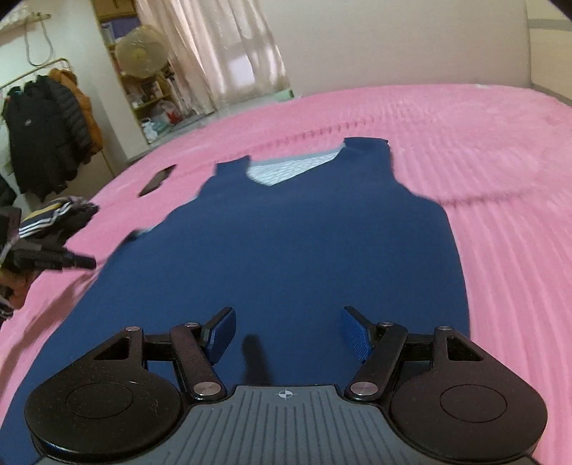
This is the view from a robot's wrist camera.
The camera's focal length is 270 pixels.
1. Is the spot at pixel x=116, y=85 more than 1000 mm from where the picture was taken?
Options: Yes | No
Yes
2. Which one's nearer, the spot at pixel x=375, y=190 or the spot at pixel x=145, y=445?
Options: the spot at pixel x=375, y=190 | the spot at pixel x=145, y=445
the spot at pixel x=145, y=445
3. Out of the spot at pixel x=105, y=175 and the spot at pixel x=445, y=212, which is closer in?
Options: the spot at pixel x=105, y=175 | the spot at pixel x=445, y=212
the spot at pixel x=445, y=212
